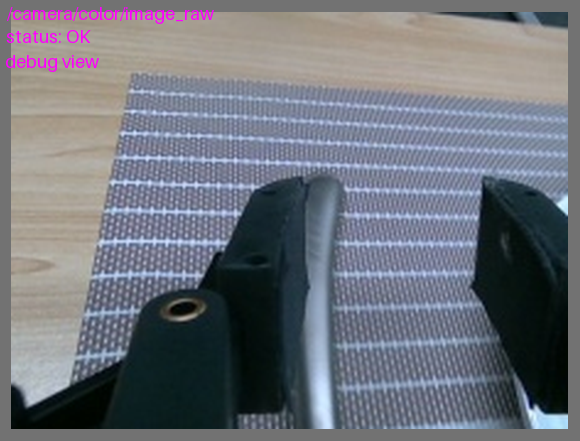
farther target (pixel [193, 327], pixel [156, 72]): pixel [156, 72]
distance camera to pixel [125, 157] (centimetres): 19.6
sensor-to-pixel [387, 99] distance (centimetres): 23.9
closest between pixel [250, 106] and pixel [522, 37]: pixel [250, 106]
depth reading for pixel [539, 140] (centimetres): 23.4
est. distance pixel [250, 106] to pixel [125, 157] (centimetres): 5.6
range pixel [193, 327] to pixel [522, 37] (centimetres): 29.7
